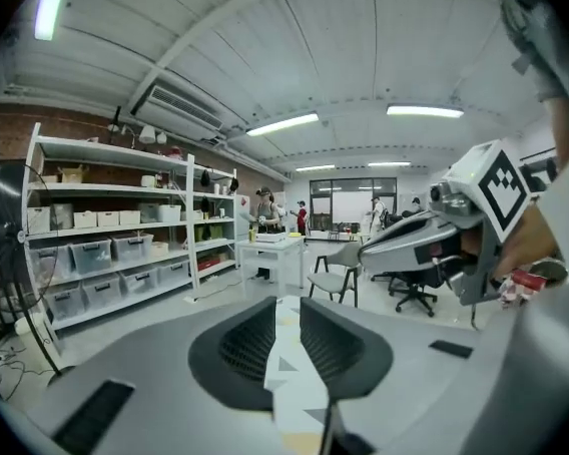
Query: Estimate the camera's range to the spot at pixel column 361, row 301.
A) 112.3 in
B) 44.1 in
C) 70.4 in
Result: C) 70.4 in
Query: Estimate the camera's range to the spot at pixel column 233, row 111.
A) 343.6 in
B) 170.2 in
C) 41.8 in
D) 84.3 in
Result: D) 84.3 in
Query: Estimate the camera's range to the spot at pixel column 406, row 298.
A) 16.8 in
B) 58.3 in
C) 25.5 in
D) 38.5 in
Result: B) 58.3 in
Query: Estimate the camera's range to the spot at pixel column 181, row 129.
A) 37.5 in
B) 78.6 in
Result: B) 78.6 in
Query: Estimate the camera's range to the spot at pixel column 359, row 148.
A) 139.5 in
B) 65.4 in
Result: A) 139.5 in
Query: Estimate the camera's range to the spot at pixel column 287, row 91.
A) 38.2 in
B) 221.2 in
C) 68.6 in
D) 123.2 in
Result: C) 68.6 in
